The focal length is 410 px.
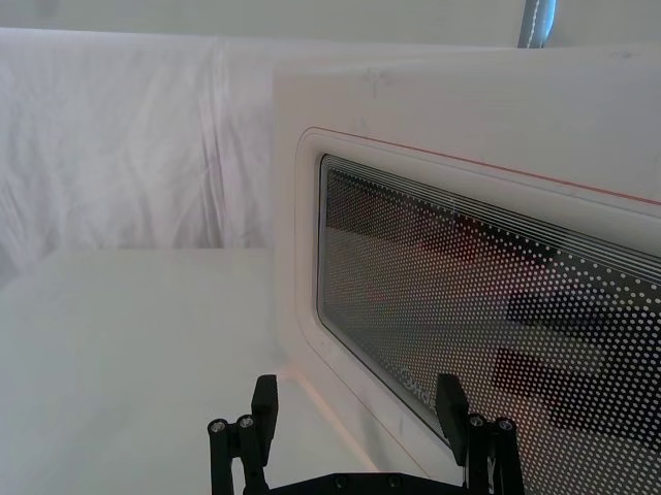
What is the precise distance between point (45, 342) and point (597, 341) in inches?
18.10

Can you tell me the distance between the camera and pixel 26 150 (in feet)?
2.048

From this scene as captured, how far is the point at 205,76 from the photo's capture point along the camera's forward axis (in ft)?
2.002

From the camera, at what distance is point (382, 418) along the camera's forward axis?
253 mm

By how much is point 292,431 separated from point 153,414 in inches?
4.42

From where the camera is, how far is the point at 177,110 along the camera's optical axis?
0.624 m

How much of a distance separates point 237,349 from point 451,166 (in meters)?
0.299

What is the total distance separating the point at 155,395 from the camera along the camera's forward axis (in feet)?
1.116

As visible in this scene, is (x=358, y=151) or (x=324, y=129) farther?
(x=324, y=129)

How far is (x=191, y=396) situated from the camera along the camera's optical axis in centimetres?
34.0

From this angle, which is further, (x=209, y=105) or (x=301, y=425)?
(x=209, y=105)

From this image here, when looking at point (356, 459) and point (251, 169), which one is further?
point (251, 169)

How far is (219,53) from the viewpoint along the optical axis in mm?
603

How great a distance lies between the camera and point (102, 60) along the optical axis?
1.937 feet

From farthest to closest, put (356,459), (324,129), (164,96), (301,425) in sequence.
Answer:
(164,96), (301,425), (356,459), (324,129)

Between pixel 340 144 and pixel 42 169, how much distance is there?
0.610 metres

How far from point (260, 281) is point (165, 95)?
32.7 cm

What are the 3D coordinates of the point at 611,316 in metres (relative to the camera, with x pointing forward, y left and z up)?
(0.139, -0.095, -0.023)

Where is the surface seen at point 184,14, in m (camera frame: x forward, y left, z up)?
(0.806, 0.296, 0.465)

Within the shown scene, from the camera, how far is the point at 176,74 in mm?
605

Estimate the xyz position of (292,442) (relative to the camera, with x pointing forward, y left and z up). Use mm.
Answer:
(298, 30, -143)

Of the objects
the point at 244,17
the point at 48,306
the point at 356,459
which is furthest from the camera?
the point at 244,17

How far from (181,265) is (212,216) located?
14.3 cm
